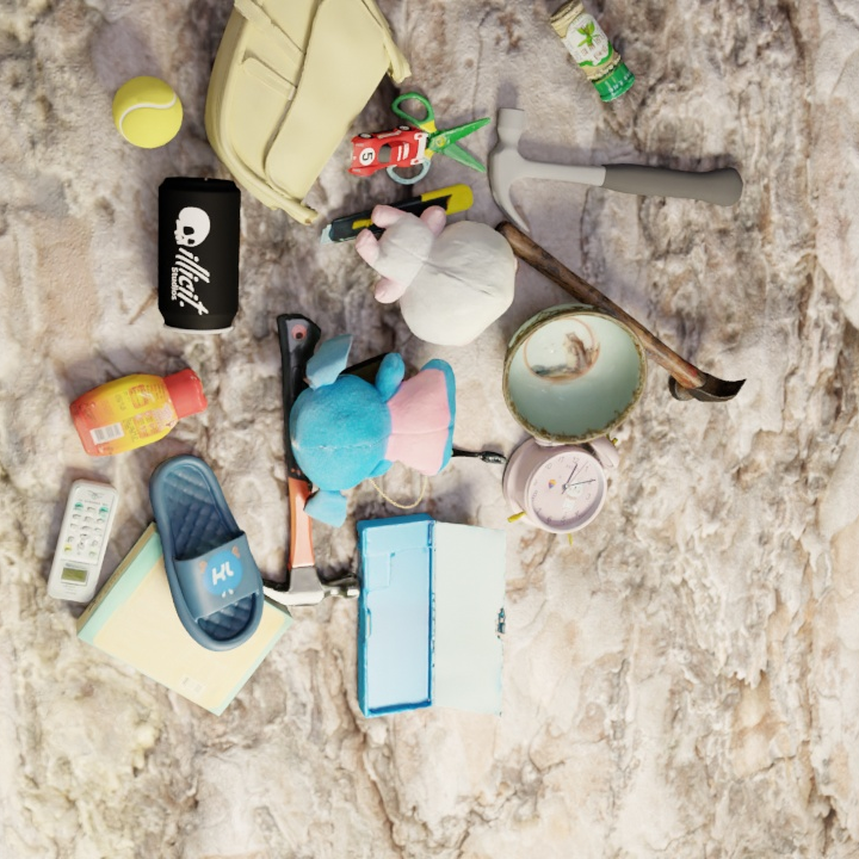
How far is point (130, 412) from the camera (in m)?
1.10
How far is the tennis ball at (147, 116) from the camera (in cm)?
104.0
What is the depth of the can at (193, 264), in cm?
108.3
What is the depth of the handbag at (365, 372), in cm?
122.1
